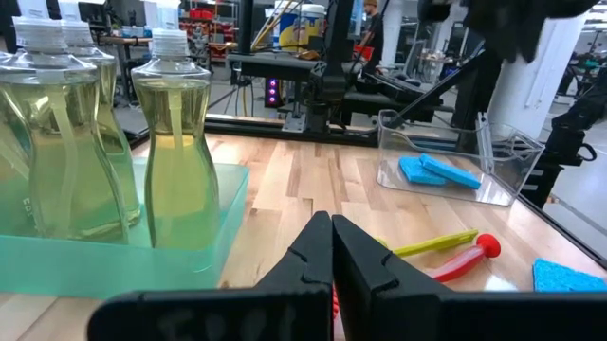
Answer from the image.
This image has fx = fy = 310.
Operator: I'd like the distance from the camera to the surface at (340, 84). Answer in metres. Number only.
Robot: 0.678
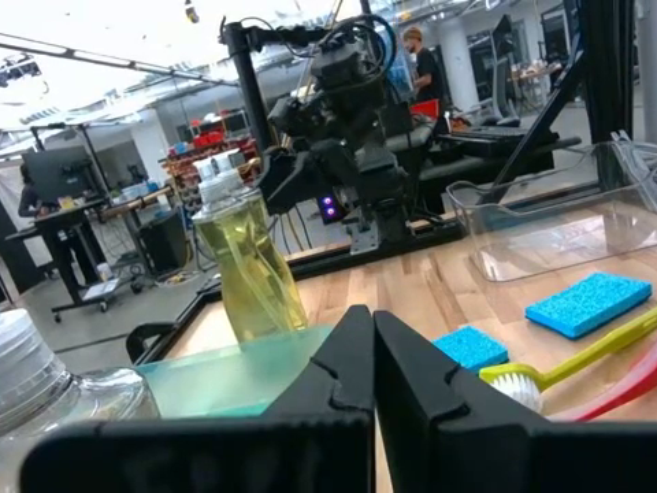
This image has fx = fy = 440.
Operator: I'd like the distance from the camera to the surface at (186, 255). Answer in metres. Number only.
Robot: 3.914
